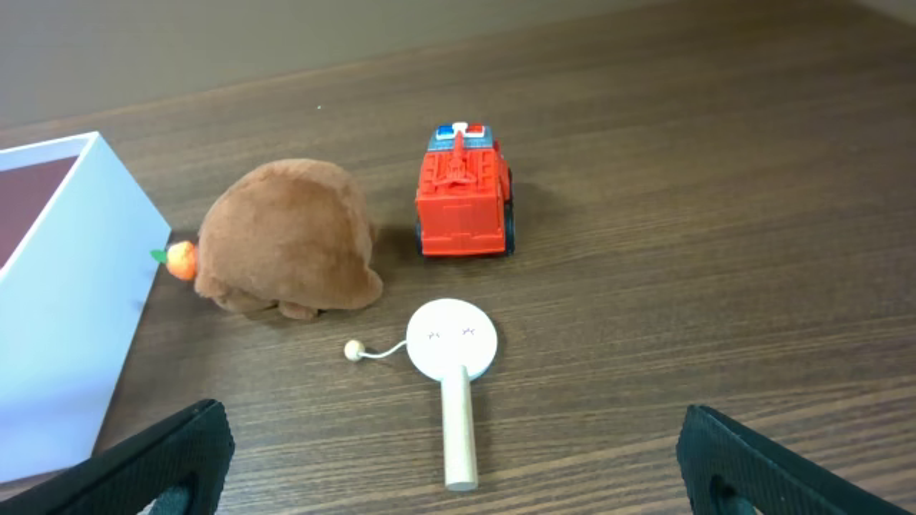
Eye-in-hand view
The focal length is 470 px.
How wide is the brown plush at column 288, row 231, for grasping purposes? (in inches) About 4 in, judging by the image.
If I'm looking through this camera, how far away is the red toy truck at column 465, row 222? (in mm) The camera is 271 mm from the red toy truck at column 465, row 222.
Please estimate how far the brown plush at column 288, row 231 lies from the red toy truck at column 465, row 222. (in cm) About 10 cm, straight-line.
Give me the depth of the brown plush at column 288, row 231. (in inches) Around 10 in.
